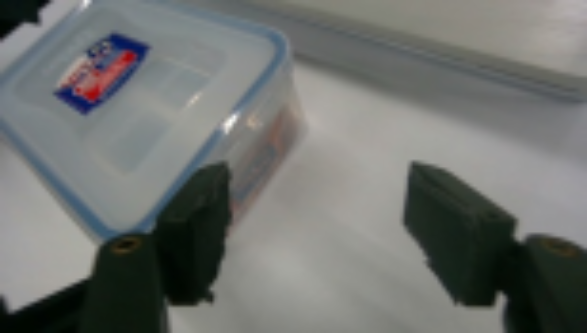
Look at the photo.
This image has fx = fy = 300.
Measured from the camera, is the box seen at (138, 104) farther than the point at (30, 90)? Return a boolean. False
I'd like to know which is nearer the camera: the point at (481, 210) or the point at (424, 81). The point at (481, 210)
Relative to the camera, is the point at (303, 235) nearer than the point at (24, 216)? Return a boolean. True
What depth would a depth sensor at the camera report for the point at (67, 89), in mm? About 170mm
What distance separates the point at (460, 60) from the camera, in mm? About 187mm
